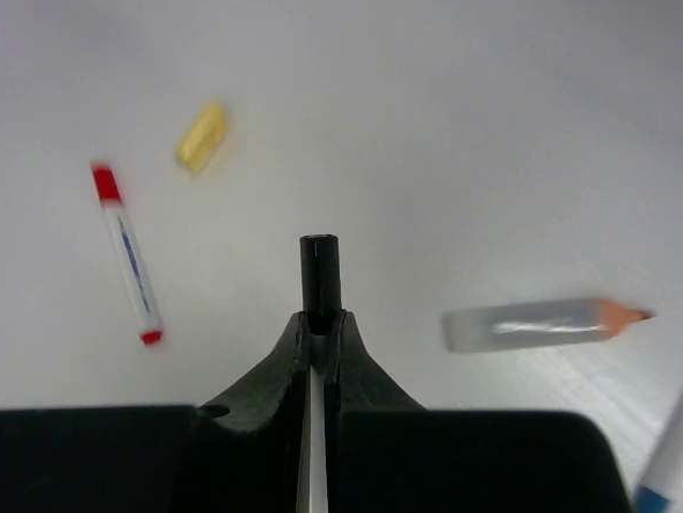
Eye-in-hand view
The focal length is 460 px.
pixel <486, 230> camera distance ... 258 millimetres
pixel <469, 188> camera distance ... 264 millimetres
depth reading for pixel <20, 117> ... 312 millimetres
